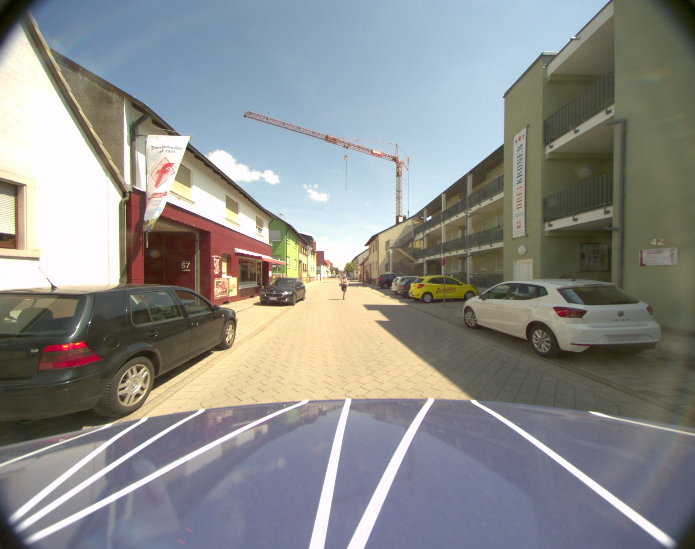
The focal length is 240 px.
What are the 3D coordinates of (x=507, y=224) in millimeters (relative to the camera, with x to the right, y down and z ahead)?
(7561, -2493, 11599)

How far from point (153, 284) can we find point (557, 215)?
17.2m

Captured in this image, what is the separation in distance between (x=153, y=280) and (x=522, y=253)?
16258mm

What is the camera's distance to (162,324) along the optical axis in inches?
135

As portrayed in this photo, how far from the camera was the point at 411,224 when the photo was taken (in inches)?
1343

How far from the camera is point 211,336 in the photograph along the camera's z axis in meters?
4.52

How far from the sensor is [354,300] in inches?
652

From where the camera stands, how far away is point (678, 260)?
5.75 meters

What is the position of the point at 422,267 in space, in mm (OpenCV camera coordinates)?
(10346, -1338, 34280)

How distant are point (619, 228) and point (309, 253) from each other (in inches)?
1886

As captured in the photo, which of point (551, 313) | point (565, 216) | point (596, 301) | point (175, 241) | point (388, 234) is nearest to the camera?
point (551, 313)

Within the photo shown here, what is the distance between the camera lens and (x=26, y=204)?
188 inches

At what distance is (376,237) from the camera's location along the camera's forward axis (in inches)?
1412

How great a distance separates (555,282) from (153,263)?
1695cm

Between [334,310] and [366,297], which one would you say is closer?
[334,310]

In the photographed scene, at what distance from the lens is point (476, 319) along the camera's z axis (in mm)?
6712

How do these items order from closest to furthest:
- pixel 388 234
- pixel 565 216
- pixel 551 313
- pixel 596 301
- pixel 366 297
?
pixel 551 313 → pixel 596 301 → pixel 565 216 → pixel 366 297 → pixel 388 234

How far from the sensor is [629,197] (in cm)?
671

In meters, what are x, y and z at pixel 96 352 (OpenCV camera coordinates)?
(-2.55, 0.76, 2.46)

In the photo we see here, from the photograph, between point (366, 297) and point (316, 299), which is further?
point (366, 297)

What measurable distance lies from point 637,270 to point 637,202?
1843 mm

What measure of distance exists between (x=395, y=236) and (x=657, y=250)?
93.5ft

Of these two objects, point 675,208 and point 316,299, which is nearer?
point 675,208
